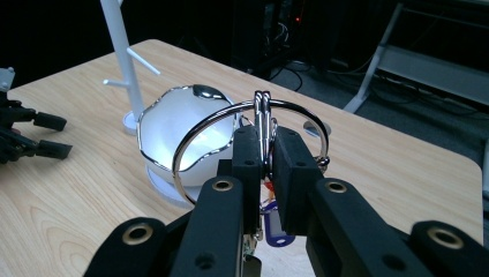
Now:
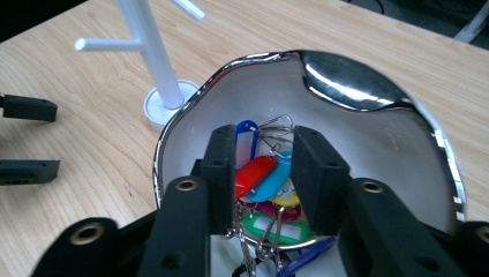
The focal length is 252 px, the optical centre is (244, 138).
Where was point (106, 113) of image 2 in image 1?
[97, 126]
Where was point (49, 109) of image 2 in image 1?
[61, 122]
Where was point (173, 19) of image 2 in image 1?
[140, 77]
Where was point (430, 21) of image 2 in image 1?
[335, 90]
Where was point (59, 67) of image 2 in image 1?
[61, 103]
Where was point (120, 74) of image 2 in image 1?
[105, 107]
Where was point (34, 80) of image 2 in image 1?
[43, 109]
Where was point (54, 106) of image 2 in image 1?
[65, 121]
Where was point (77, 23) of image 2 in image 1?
[72, 78]
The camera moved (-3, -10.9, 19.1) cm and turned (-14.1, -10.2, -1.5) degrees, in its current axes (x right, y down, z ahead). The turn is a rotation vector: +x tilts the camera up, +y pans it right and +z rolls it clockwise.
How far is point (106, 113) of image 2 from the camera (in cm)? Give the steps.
In image 1: (97, 126)
Lens distortion: small
With the camera's turn undone = (97, 126) rotated by (14.1, 10.2, 1.5) degrees = (148, 62)
Shift in y = 62 - 113 = -51 px
Pixels from centre = 62 - 138 = -76 px
Depth = (focal length × move down - pixels from centre × move ahead) / shift = (252 × (-10.9) - (-76) × 19.1) / (-51) = (-2746.8 - (-1451.6)) / (-51) = -1295.2 / (-51) = 25.4 cm
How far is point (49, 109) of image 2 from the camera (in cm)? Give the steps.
In image 1: (61, 122)
Lens distortion: small
With the camera's turn undone = (61, 122) rotated by (14.1, 10.2, 1.5) degrees = (117, 58)
Shift in x = 117 - 49 = 68 px
Pixels from centre = 117 - 244 = -127 px
Depth = (focal length × move right - pixels from centre × move ahead) / shift = (252 × (-3) - (-127) × 19.1) / 68 = (-756 - (-2425.7)) / 68 = 1669.7 / 68 = 24.6 cm
